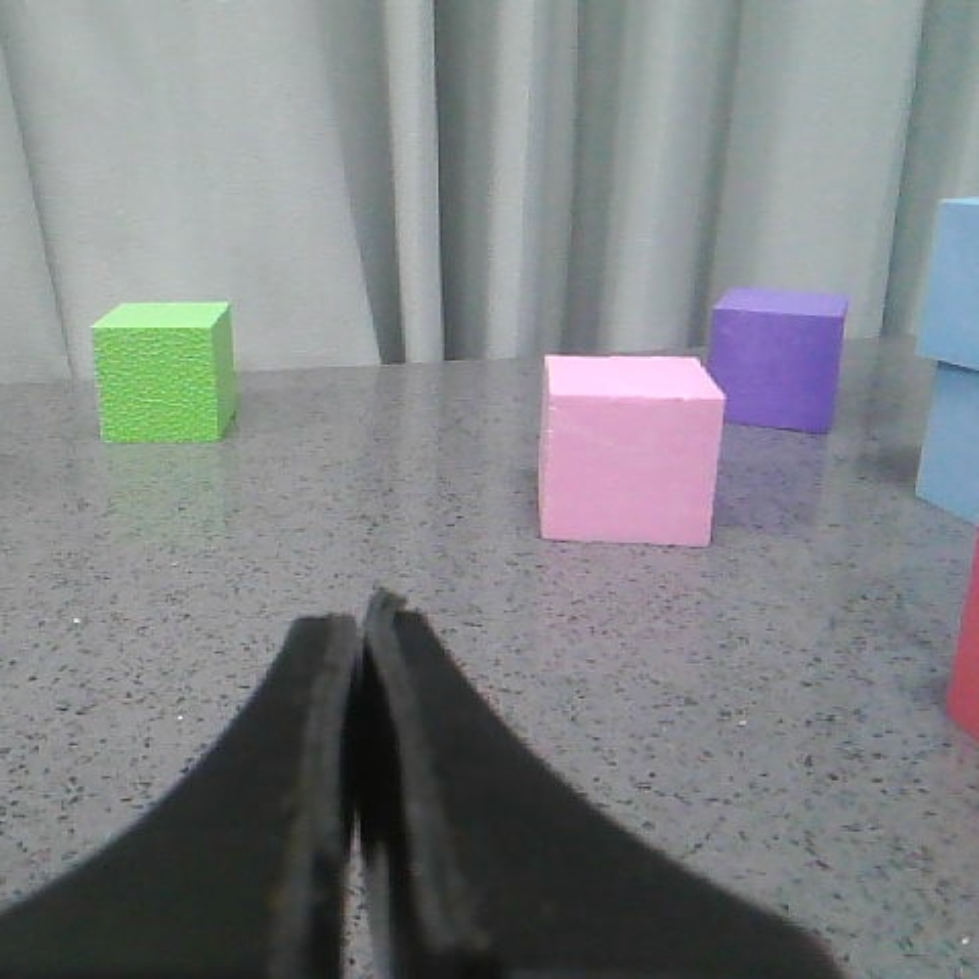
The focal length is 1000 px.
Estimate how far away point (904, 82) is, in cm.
64.4
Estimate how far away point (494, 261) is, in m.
0.664
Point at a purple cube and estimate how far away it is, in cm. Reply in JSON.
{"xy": [777, 338], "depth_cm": 50.2}
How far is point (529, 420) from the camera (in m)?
0.534
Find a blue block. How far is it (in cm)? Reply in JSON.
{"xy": [967, 302], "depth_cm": 39.0}
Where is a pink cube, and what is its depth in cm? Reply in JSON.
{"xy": [631, 420], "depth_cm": 37.1}
